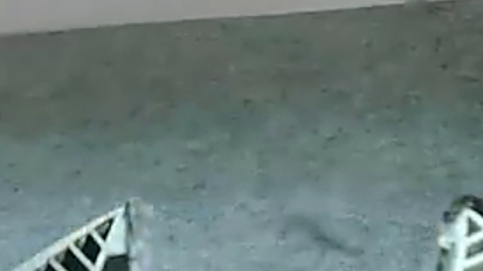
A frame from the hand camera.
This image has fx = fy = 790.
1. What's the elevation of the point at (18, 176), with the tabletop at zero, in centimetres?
0.0 cm
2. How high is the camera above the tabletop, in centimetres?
26.6 cm
